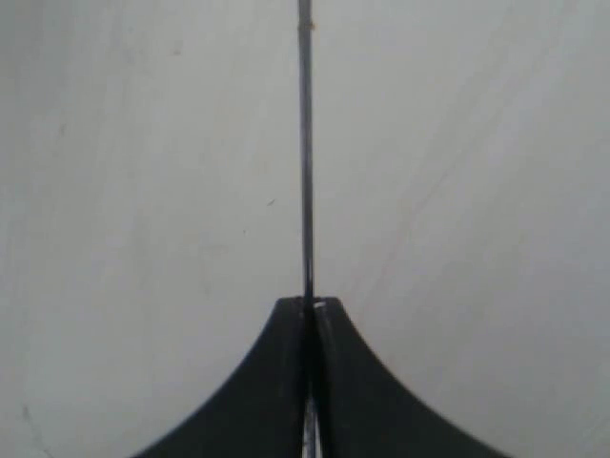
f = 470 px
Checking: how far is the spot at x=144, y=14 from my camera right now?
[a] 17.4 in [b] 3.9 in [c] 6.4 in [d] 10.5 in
[c]

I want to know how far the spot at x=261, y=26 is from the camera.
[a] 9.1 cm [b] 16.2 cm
[b]

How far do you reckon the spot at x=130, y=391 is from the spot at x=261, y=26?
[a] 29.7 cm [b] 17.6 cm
[b]

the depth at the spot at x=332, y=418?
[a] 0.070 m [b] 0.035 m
[a]

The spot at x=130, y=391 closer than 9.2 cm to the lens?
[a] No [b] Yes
[a]

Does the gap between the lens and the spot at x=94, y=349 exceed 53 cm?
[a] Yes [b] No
[b]

